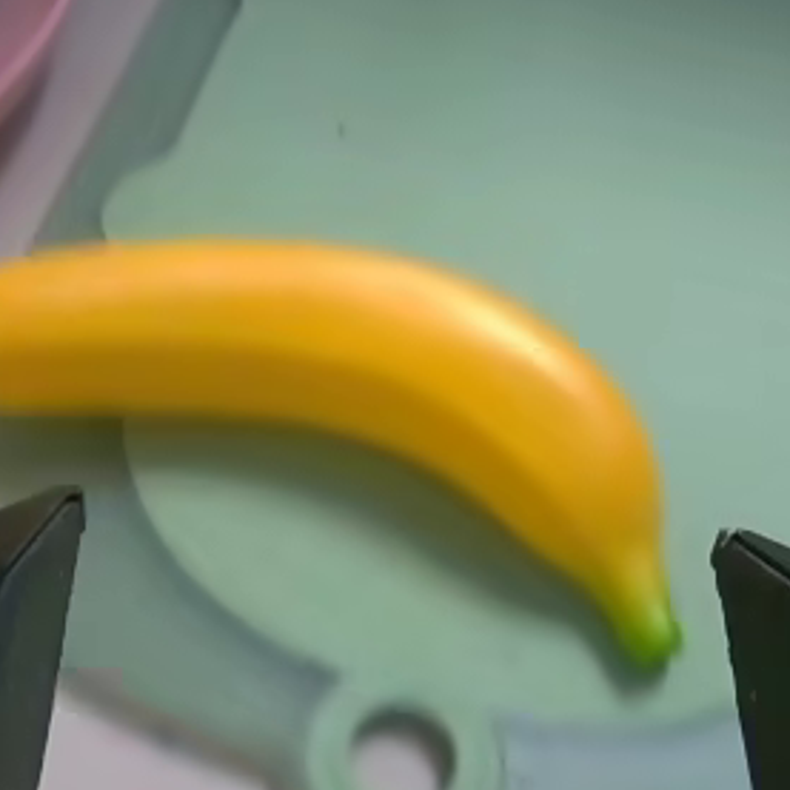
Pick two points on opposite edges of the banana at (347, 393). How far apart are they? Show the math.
Actual size ~ 13.1 cm
Endpoints: (11, 262), (662, 516)
Size in the image = sqrt((662 - 11)**2 + (516 - 262)**2) = 699 px
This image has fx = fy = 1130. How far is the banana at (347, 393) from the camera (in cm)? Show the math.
Distance from the camera = focal length * actual size / size in the image = 1130 * 13.1 / 699 = 21.2 cm
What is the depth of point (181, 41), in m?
0.302
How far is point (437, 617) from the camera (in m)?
0.212
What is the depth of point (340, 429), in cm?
23.1
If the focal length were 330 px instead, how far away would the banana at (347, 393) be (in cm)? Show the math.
Distance from the camera = focal length * actual size / size in the image = 330 * 13.1 / 699 = 6.2 cm
